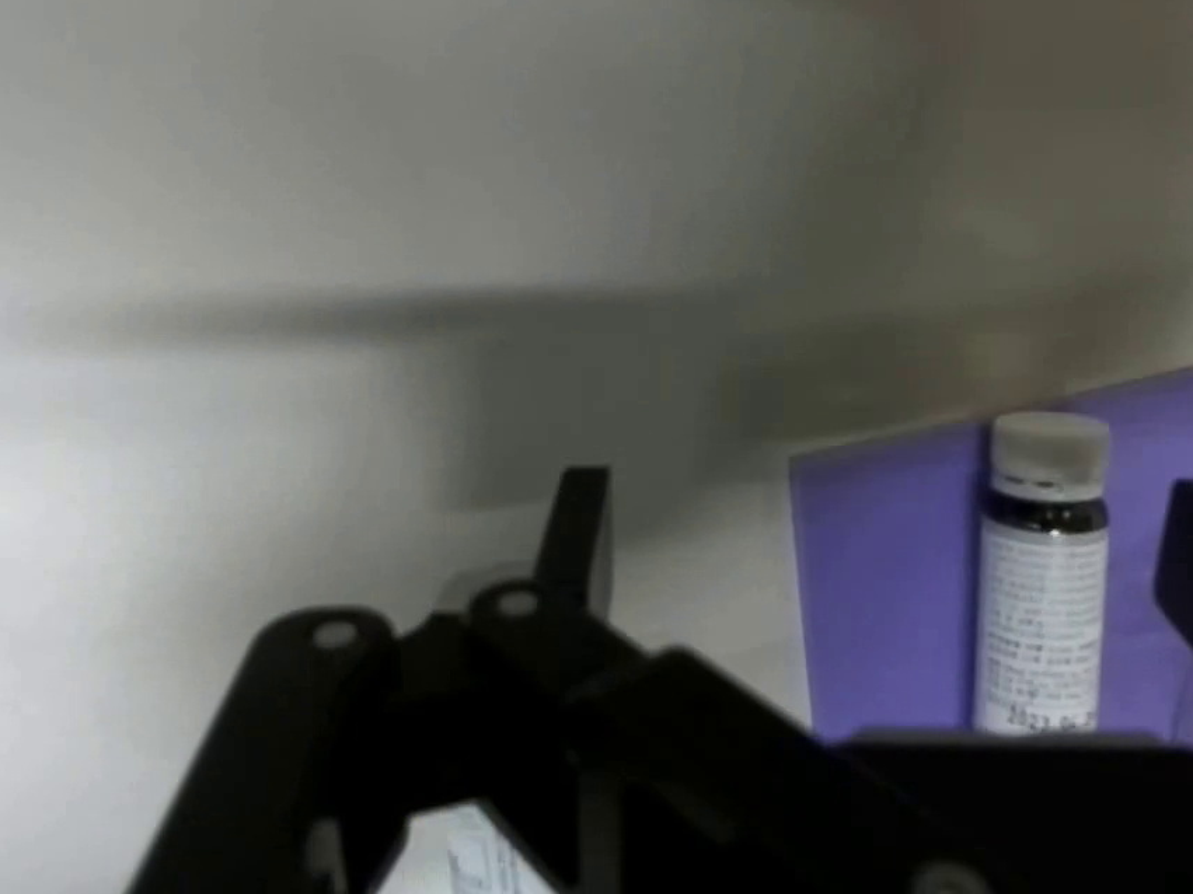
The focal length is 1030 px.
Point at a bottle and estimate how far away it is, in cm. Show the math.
Pixel: (1045, 615)
Edges: (979, 571), (1107, 577)
Apparent size = sqrt((1107 - 979)**2 + (577 - 571)**2) = 128 px
Actual size ~ 2.5 cm
Distance from the camera = focal length * actual size / apparent size = 1030 * 2.5 / 128 = 20.1 cm
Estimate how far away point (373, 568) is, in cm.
17.3
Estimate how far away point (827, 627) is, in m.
0.21
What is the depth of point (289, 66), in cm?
15.7
